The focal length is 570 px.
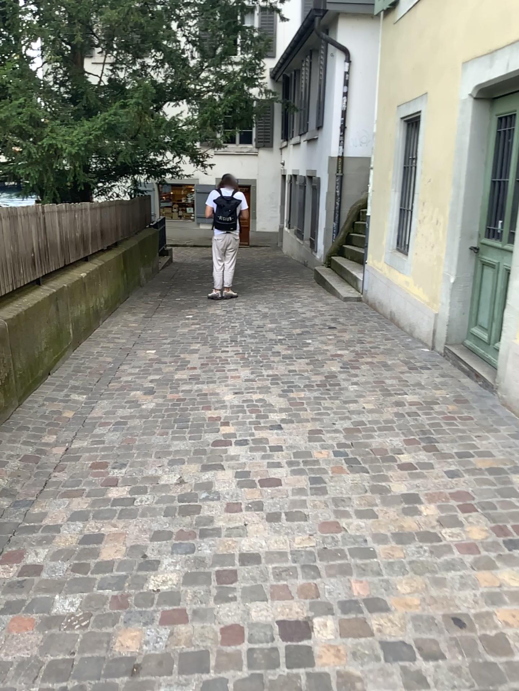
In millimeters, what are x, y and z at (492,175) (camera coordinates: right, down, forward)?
(1807, -1259, 4438)

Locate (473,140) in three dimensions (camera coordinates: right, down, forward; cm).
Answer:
(169, -156, 451)

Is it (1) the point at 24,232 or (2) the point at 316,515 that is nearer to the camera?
(2) the point at 316,515

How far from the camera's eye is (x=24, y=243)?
4418mm

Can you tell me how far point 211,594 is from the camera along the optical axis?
2.04 m

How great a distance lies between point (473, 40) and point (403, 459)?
3241 mm

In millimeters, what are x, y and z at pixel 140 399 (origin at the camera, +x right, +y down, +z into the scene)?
(-849, 444, 4133)

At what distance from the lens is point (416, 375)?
4.43m

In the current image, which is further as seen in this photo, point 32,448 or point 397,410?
point 397,410

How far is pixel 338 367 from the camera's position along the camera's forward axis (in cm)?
472

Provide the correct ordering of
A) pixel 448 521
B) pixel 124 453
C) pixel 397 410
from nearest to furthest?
1. pixel 448 521
2. pixel 124 453
3. pixel 397 410

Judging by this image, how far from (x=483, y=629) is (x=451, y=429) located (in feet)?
5.51

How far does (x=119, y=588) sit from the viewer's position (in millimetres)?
2094

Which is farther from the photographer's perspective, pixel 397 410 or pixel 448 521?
pixel 397 410

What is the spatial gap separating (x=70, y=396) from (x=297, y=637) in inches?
111

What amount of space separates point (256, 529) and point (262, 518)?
9 cm

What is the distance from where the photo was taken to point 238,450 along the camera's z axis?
127 inches

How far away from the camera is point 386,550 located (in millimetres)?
2262

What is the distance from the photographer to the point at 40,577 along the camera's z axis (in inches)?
85.4

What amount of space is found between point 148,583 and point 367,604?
79 cm

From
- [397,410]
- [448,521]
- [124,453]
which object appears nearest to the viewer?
[448,521]

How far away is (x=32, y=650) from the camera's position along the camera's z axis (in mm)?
1794

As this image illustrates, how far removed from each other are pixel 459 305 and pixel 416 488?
2458mm
